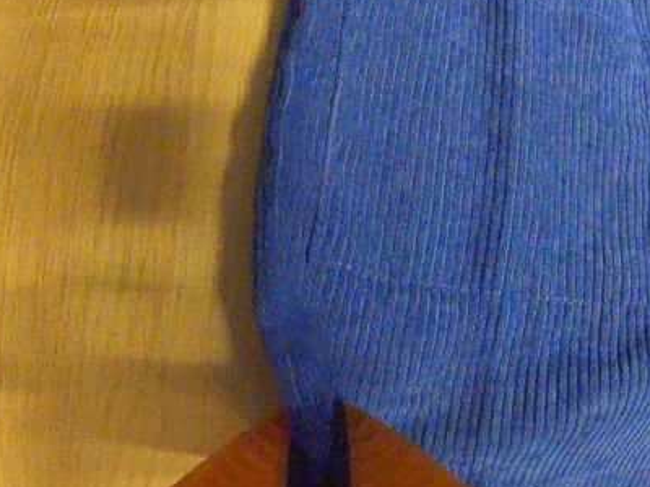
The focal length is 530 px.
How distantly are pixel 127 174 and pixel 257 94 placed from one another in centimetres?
5.2

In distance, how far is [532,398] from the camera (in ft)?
0.490

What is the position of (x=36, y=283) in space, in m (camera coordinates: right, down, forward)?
(-0.097, 0.016, 0.156)

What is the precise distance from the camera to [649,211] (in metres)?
0.162

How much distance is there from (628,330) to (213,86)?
169 mm

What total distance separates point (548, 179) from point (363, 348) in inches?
3.43

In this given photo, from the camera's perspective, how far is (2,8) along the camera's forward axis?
0.523 ft

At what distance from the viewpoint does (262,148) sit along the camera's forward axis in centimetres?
15.8

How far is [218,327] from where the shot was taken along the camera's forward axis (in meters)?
0.159

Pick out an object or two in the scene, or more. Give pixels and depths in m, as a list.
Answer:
- shirt [563, 159]: 0.162 m

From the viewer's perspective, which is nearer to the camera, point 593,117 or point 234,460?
point 234,460

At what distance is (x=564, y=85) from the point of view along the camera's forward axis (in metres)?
0.163

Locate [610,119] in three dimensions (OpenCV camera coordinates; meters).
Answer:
(0.104, -0.051, 0.164)

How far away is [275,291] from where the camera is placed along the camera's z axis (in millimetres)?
151

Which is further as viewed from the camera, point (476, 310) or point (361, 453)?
point (476, 310)

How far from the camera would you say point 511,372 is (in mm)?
152

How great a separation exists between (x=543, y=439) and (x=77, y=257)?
166 mm

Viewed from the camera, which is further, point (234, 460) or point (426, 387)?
point (426, 387)
